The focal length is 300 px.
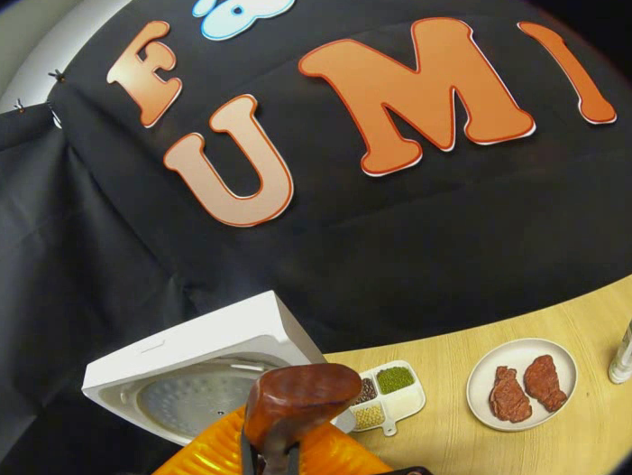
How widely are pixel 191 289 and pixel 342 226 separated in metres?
0.55

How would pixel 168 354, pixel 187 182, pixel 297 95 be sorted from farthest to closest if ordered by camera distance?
1. pixel 187 182
2. pixel 297 95
3. pixel 168 354

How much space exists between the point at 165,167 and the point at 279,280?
460mm

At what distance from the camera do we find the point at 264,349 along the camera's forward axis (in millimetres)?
150

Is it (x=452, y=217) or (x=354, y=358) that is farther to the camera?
(x=354, y=358)

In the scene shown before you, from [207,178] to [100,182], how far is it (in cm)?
46.0

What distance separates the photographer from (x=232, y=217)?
69.9 centimetres

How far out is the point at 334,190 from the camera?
0.60 m

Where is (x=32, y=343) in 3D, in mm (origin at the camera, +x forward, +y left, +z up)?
(453, 765, -299)

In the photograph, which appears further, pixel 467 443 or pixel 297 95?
pixel 297 95

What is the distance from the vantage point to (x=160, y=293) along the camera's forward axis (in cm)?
83.5

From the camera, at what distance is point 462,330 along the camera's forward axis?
64.2cm

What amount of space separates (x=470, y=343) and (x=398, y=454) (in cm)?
30.0

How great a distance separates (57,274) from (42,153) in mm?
496

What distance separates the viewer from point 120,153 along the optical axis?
689 mm

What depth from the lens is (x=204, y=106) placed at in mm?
580

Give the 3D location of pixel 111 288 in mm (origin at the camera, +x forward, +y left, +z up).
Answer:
(712, 616, -159)

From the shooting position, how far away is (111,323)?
67.0 cm

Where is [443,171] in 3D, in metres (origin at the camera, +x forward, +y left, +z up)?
(0.513, -0.247, 0.149)

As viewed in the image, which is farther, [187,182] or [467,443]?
[187,182]

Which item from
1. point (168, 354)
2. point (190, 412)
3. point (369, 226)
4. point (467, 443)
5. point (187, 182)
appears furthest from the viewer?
point (187, 182)

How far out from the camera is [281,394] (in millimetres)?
72

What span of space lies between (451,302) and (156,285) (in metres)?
0.87
